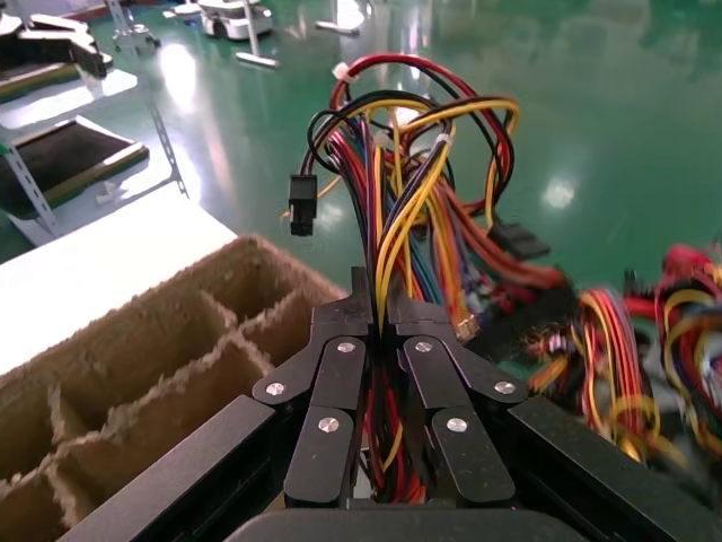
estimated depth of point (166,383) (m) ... 0.48
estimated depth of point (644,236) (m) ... 2.15
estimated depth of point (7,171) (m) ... 1.93
